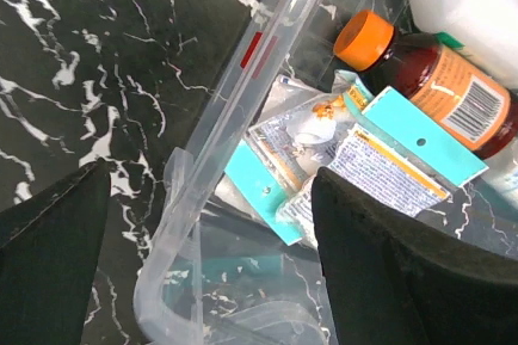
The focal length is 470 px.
1. Right or left: which way to slide the gripper toward the orange-capped brown bottle at (437,81)?
right
2. Distance, please: fingertips to the white bottle at (491,5).
17.0 centimeters
3. remaining gripper advance to the orange-capped brown bottle at (437,81)?
8.0 centimeters
